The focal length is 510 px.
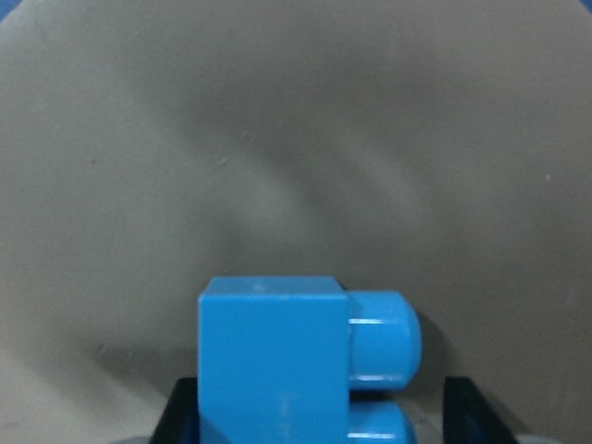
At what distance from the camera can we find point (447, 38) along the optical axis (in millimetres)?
155

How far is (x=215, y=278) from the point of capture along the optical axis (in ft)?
0.50

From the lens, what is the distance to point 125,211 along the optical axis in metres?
0.15

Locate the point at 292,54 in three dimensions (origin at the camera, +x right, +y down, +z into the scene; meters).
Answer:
(-0.001, -0.050, 0.154)

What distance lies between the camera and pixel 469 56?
0.16 metres

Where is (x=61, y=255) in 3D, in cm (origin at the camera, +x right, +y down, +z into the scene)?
(-7.1, 1.0, 15.5)

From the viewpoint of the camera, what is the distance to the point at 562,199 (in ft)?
0.52

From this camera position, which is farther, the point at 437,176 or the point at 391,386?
the point at 437,176

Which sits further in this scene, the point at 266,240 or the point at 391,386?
the point at 266,240

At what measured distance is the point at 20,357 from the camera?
15.7 centimetres

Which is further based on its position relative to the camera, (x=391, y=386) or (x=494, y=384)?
(x=494, y=384)

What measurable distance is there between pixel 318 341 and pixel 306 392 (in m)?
0.01

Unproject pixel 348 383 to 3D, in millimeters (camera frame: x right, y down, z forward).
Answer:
(13, 40, 128)

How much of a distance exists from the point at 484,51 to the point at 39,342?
163mm

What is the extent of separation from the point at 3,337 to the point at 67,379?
2.3 cm

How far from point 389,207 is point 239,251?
48 mm

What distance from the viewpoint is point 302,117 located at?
155 mm

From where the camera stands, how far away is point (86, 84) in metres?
0.15

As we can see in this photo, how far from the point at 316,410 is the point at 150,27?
0.387 ft

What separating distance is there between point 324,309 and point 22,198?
0.10 metres

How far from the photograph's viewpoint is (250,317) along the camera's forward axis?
0.12 meters
